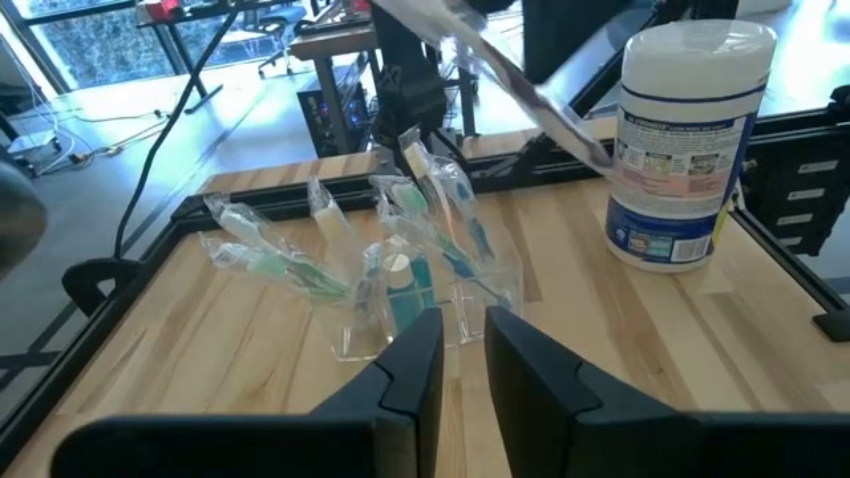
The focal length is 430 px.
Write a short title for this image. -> Robot gripper at a wooden workbench
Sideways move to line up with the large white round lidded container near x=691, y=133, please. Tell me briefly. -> My estimate is 7.8 inches right.
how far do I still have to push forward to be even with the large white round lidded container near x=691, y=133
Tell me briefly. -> 9.9 inches or so.
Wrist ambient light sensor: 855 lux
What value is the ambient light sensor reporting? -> 855 lux
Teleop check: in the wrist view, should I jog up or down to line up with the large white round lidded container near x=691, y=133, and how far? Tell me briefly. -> 0.9 inches up.
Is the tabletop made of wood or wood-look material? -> Yes, it is.
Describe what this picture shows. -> A robot gripper is over a wooden table holding a clear organizer with plastic-wrapped toothbrushes and a white lidded canister.
